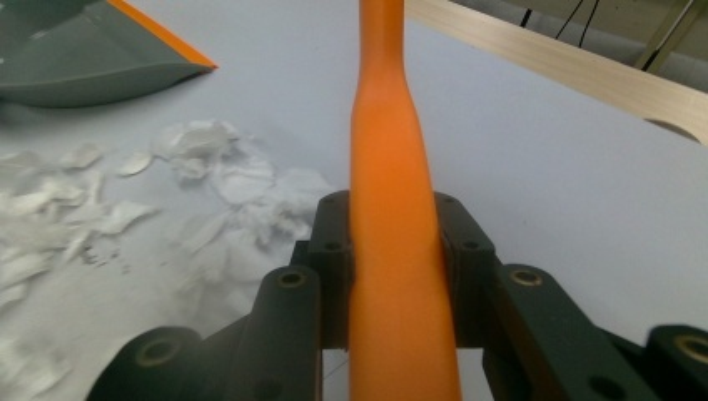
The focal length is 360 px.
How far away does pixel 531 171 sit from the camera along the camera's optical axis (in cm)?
21.5

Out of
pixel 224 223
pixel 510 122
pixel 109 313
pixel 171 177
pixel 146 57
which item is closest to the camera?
pixel 109 313

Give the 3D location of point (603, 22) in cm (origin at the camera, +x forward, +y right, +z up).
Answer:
(111.6, 77.6, 54.9)

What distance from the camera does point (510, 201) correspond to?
20.1cm

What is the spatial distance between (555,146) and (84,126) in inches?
12.26

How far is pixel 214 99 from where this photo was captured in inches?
10.32

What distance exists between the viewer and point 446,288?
76mm

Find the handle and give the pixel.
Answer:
(393, 167)

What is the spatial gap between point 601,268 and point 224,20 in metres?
0.352

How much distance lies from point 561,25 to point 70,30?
1.416 m

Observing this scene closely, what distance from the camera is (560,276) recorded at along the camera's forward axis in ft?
0.567

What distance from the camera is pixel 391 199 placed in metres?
0.080

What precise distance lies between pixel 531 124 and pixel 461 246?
0.661 ft

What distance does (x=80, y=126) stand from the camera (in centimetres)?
24.5

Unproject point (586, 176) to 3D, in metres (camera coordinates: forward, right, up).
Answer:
(0.212, 0.137, 0.014)

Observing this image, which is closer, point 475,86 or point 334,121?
point 334,121

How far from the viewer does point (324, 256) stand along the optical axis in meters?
0.076

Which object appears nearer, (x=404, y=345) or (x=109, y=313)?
(x=404, y=345)
